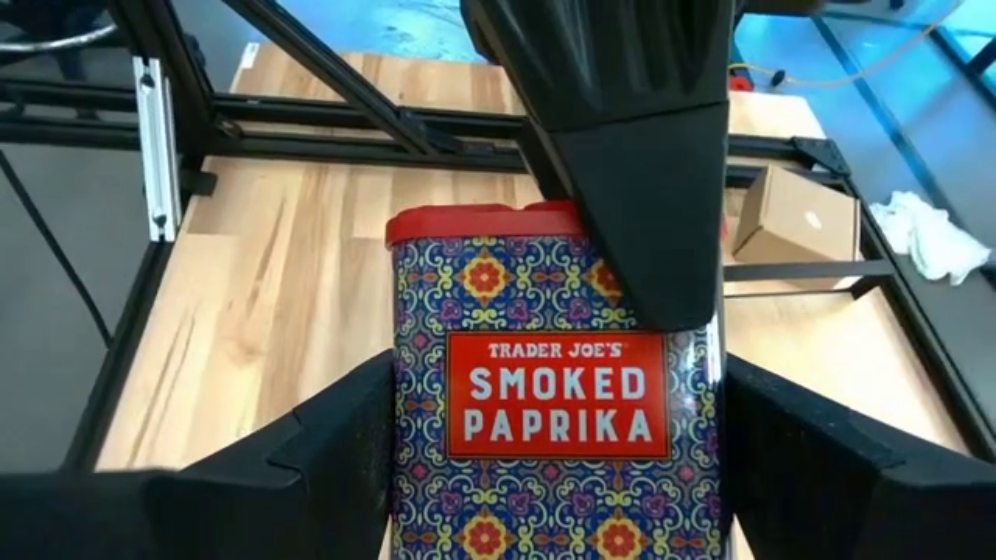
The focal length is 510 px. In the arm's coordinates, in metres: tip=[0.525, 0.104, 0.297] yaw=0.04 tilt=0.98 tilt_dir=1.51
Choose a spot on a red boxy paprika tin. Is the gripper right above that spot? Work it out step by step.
Red boxy paprika tin: pixel (557, 406)
Where the gripper would land: (555, 368)
Error right in the picture ≈ -0.006 m
Error up in the picture ≈ -0.018 m
Picture right, in the arm's axes = (cos(yaw), sin(yaw)) = (cos(0.04), sin(0.04)) = (0.999, 0.040)
Picture up, in the arm's axes = (-sin(yaw), cos(yaw)) = (-0.040, 0.999)
Move = error right × picture right + error up × picture up = -0.006 × (0.999, 0.040) + (-0.018) × (-0.040, 0.999) = (-0.005, -0.018) m
Goal = tip + move = (0.525, 0.104) + (-0.005, -0.018) = (0.520, 0.086) m
Length of the move = √((-0.005)² + (-0.018)²) = 0.019 m
Lined up (within 0.02 m)? 0.019 < 0.02, so yes
